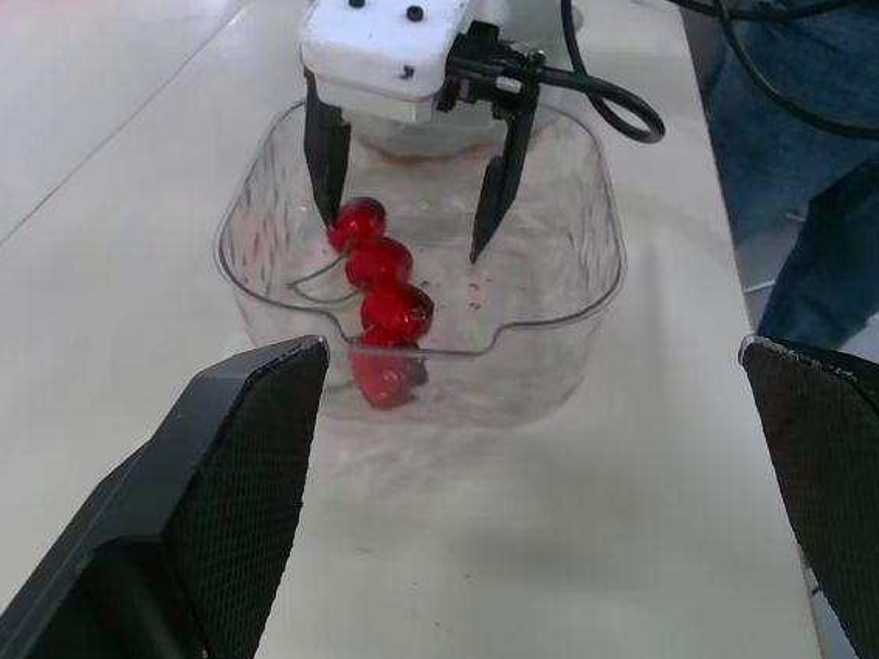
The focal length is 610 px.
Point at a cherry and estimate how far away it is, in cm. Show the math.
Location: (360, 220)
Opposite edges: (328, 231), (385, 210)
Size in the image = √((385 − 328)² + (231 − 210)²) = 61 px
Actual size ≈ 3.1 cm
Distance = focal length × actual size ÷ size in the image = 610 × 3.1 ÷ 61 = 31.0 cm
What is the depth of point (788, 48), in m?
0.61
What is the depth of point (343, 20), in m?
0.19
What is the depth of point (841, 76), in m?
0.60
